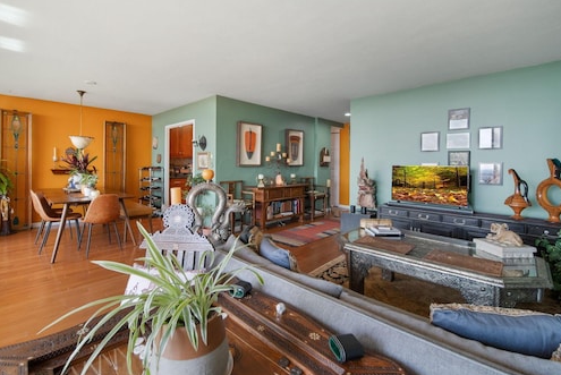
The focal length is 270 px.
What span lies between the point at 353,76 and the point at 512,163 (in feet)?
7.38

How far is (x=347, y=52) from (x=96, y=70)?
3.10m

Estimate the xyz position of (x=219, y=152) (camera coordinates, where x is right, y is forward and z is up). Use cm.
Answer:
(-109, 462, 64)

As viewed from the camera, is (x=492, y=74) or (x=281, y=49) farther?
(x=492, y=74)

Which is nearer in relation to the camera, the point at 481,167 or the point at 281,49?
the point at 281,49

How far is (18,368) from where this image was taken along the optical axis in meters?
0.75

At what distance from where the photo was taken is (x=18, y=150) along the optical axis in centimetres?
455

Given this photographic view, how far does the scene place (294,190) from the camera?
554 cm

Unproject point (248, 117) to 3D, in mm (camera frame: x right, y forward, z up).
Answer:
(-626, 5022, 1381)

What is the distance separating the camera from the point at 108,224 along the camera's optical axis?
4.33 metres

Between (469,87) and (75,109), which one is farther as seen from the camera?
(75,109)

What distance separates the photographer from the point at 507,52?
9.16 feet

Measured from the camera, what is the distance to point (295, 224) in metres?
5.56

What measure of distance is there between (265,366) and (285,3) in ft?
7.13

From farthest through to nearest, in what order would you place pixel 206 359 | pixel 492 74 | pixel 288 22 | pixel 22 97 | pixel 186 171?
pixel 186 171 > pixel 22 97 > pixel 492 74 > pixel 288 22 > pixel 206 359

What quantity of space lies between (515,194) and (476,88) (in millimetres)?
1431

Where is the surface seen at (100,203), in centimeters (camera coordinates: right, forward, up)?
(-231, 332, -19)

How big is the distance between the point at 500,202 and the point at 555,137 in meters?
0.92

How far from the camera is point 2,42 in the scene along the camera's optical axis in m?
2.39

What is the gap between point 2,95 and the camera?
4277 mm

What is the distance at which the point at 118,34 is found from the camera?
7.51 feet

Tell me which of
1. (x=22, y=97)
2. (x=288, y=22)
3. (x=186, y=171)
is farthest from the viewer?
(x=186, y=171)

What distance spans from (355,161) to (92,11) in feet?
13.5
